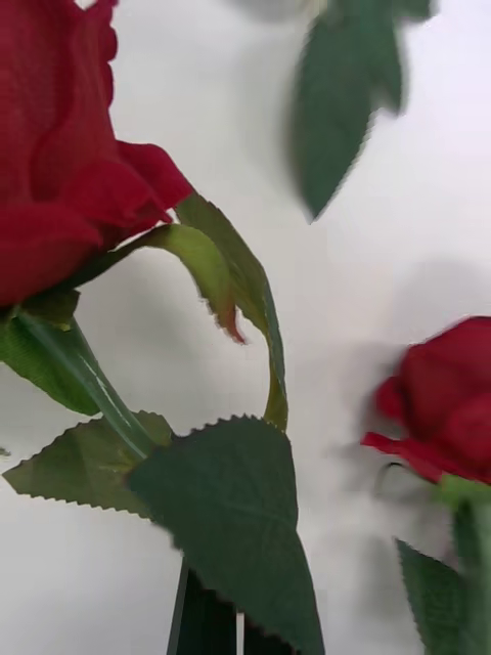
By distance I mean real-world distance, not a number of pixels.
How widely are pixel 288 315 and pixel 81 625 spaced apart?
14.4 centimetres

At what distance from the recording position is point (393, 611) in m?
0.200

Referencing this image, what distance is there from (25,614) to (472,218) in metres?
0.258

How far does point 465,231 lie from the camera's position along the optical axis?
7.88 inches

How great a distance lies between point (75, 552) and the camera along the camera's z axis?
14.8 centimetres

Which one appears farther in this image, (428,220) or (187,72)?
(428,220)

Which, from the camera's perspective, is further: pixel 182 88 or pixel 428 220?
pixel 428 220

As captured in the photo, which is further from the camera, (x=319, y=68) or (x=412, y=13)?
(x=412, y=13)

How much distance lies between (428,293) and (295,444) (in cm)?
9.8

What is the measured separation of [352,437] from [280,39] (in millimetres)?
174

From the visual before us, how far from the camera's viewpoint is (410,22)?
0.595 feet

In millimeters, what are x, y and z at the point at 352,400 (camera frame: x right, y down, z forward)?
(50, 33, 184)

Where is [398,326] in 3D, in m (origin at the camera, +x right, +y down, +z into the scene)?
(0.074, 0.000, 0.190)

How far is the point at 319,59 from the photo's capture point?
0.494ft

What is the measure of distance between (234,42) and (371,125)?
0.068m

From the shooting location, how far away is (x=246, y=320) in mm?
164

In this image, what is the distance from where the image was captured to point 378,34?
0.552 ft

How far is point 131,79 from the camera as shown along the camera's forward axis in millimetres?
144

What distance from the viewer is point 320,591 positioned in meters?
0.185

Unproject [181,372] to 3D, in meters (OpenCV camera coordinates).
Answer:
(-0.024, 0.017, 0.157)

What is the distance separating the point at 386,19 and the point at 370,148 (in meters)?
0.053
